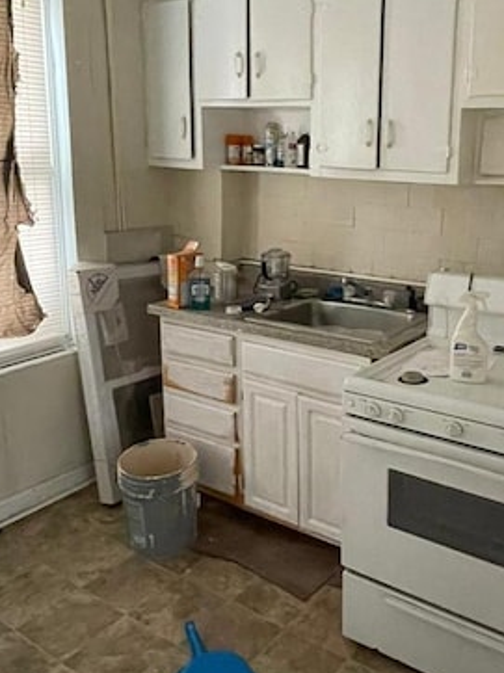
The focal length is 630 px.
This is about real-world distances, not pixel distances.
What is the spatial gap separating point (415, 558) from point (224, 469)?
120cm

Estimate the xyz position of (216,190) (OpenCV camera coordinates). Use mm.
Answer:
(-154, -763, 3274)

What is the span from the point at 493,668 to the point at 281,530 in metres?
1.22

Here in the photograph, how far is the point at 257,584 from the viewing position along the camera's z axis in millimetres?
2612

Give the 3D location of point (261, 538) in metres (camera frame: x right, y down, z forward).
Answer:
(0.07, 0.88, 2.91)

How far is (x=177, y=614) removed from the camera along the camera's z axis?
2486 millimetres

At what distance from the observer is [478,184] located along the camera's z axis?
2.44 m

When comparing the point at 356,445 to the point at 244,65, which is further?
the point at 244,65

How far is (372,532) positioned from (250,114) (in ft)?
7.08

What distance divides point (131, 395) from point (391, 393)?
5.67ft

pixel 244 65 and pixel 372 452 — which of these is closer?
pixel 372 452

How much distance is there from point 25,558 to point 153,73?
2311 mm

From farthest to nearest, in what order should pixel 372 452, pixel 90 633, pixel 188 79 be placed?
pixel 188 79
pixel 90 633
pixel 372 452

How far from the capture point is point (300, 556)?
276 centimetres

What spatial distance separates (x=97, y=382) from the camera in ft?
10.4

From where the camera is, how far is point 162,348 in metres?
3.16

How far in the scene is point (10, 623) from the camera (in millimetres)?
2529

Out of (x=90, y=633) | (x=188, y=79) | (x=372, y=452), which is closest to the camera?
(x=372, y=452)

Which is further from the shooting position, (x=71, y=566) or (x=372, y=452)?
(x=71, y=566)

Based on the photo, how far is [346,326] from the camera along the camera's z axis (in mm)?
2984

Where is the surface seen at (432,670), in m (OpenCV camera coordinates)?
(0.60, 1.06, 2.05)

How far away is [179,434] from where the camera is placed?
10.4 feet

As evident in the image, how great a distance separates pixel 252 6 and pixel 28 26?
0.99m
